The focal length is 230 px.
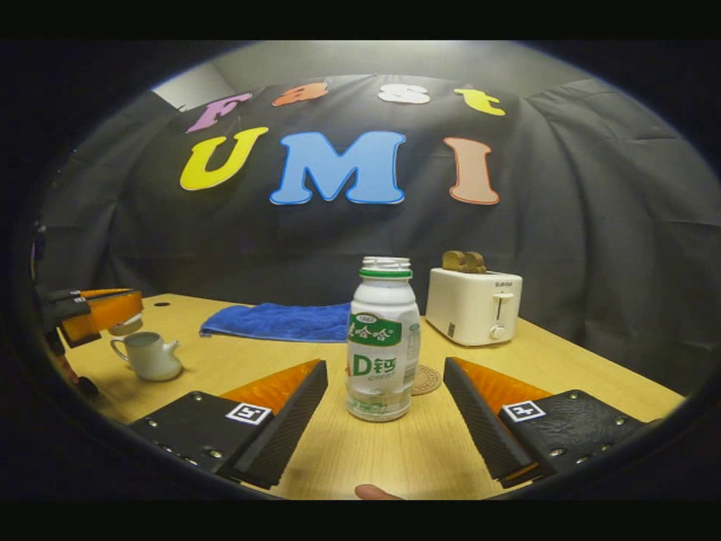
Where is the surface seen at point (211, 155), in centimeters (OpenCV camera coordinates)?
(-51.1, -46.1, 52.0)

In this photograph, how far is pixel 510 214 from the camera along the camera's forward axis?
52.7cm

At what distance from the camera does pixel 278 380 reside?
10.7cm

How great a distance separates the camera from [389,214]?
547mm

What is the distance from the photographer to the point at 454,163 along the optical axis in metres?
0.519

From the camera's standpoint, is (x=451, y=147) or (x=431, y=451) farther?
(x=451, y=147)

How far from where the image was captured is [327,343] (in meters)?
0.366

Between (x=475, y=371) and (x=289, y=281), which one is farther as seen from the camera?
(x=289, y=281)

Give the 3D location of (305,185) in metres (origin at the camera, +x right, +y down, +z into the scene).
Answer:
(-0.144, -0.254, 0.538)

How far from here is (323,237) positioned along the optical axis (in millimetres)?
559

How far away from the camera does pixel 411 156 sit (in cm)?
52.3

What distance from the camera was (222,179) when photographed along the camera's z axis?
1.754 ft

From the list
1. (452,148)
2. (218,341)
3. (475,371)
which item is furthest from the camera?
(452,148)

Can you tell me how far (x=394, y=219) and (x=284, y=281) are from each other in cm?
33.7

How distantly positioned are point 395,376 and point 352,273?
1.388 feet

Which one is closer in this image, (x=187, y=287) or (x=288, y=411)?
(x=288, y=411)

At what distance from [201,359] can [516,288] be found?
53.8 cm

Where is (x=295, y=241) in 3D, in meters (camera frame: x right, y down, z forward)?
(-0.166, -0.086, 0.562)

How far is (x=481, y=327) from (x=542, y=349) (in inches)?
5.95

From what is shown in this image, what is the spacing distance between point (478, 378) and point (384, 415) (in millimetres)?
104

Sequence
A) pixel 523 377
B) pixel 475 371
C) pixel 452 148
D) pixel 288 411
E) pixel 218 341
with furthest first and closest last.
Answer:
pixel 452 148 → pixel 218 341 → pixel 523 377 → pixel 475 371 → pixel 288 411

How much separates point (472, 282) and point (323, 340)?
27.4 cm

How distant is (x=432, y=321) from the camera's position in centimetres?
46.4
